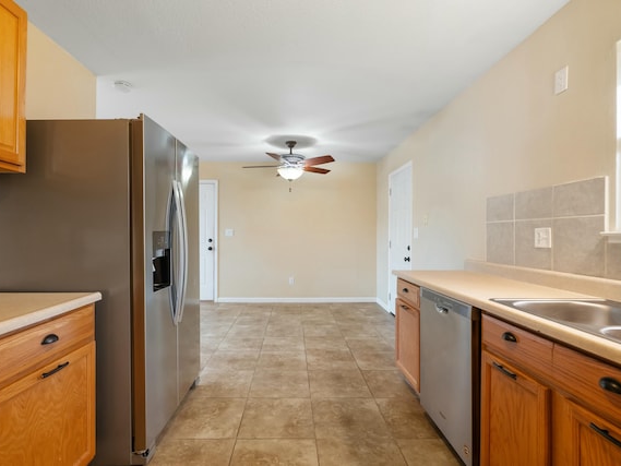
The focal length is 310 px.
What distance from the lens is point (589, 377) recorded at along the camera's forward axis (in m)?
0.89

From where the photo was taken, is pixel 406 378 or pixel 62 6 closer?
pixel 62 6

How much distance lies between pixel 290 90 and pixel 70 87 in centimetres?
155

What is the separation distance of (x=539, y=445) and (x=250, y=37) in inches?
92.0

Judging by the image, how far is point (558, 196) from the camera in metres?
1.67

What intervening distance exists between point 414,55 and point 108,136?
1908mm

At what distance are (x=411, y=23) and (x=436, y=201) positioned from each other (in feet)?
5.63

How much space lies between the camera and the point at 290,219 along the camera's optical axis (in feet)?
17.0

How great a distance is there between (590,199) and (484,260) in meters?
0.87

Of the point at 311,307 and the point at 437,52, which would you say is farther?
the point at 311,307

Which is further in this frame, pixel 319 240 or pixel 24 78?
pixel 319 240

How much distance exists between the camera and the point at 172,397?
184cm

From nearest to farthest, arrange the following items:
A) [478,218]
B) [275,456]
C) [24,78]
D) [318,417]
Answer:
1. [24,78]
2. [275,456]
3. [318,417]
4. [478,218]

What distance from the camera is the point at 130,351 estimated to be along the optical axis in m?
1.50

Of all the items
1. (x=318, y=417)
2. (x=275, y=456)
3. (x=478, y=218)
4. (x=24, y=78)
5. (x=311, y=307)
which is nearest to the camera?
(x=24, y=78)

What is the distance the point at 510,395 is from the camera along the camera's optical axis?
1.21 metres

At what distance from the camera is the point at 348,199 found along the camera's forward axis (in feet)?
17.3

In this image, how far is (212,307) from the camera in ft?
15.9

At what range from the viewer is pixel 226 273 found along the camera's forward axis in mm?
5139

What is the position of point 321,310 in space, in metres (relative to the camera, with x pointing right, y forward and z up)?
(0.16, 4.72, -1.18)

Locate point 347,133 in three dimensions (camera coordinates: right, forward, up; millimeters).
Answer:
(432, 3670, 1175)

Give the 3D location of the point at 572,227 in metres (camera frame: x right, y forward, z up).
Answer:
(1.29, 1.58, 0.03)

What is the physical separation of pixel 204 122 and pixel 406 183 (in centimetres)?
254
